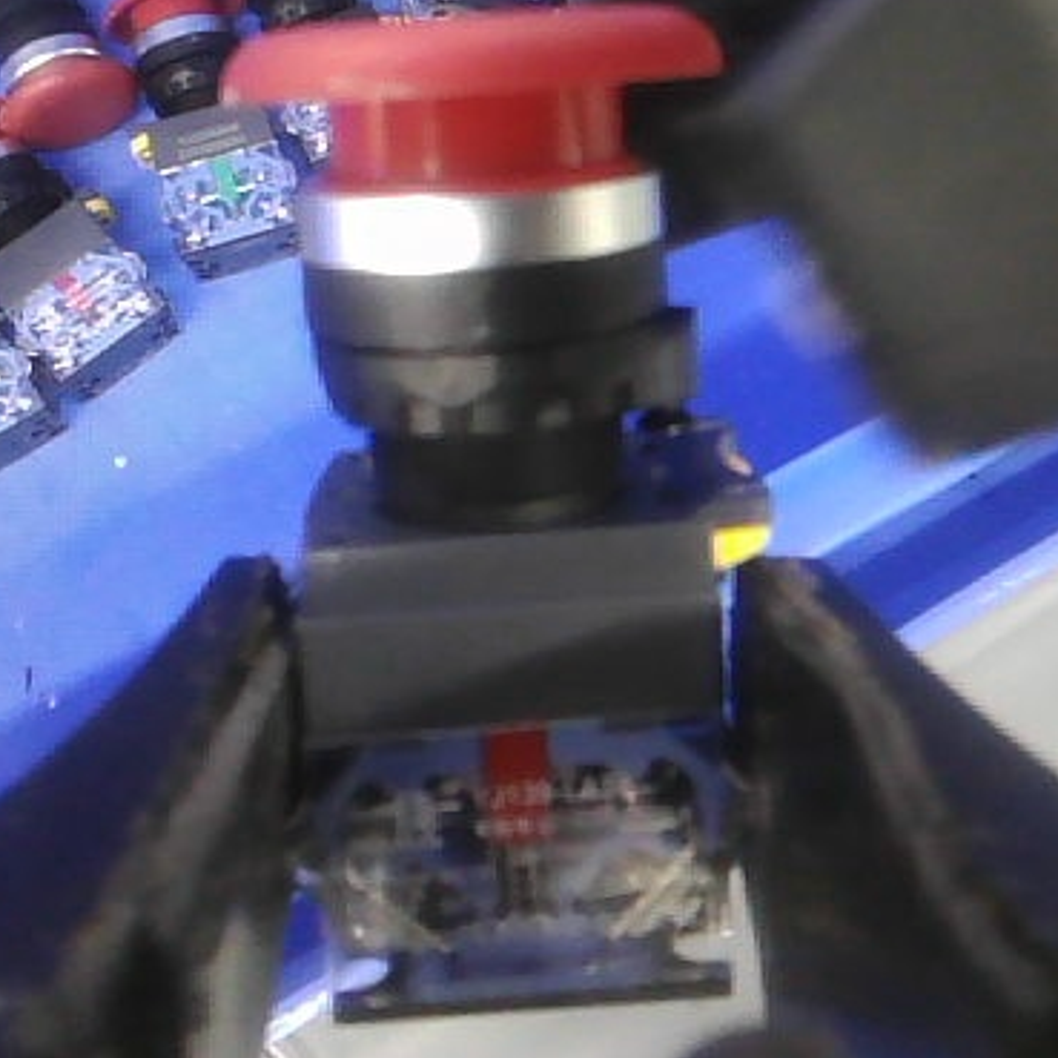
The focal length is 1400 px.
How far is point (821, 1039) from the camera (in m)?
0.091
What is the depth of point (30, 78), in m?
0.370
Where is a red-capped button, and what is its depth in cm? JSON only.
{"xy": [497, 98], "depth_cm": 9.3}
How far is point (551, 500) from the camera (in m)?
0.102
